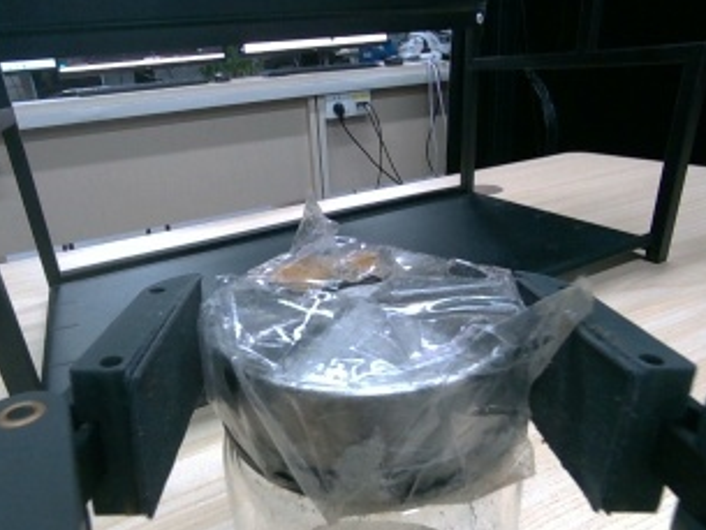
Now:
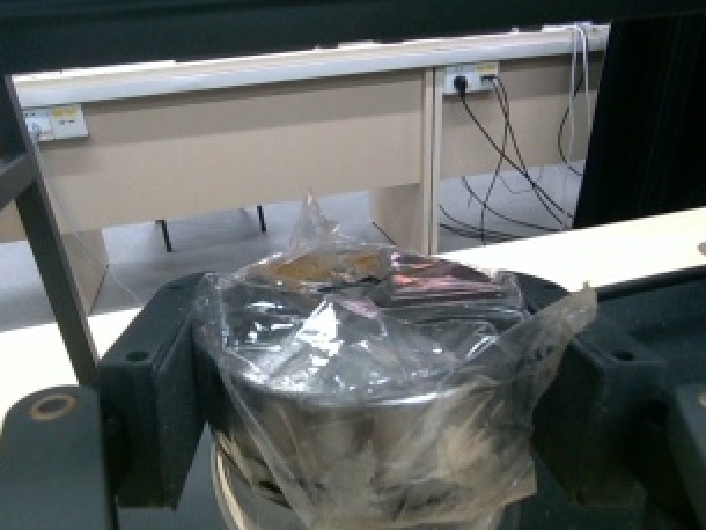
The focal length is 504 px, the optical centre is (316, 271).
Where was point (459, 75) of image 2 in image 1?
[337, 102]
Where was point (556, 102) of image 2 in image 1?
[420, 124]
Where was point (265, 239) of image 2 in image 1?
hidden
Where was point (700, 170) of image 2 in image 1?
hidden
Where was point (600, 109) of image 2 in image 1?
[450, 126]
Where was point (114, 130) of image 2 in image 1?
hidden
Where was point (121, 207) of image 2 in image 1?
[30, 232]
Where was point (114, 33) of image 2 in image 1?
[62, 41]
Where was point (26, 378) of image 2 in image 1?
out of view
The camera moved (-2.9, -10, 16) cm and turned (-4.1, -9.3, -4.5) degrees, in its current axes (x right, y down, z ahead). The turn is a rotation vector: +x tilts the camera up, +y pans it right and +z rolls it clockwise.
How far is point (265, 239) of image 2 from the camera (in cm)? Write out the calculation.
Match in image 1: hidden, so can't triangulate
Depth ≈ 217.5 cm
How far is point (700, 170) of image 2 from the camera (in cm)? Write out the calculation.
Match in image 1: hidden, so can't triangulate
Depth ≈ 123.3 cm
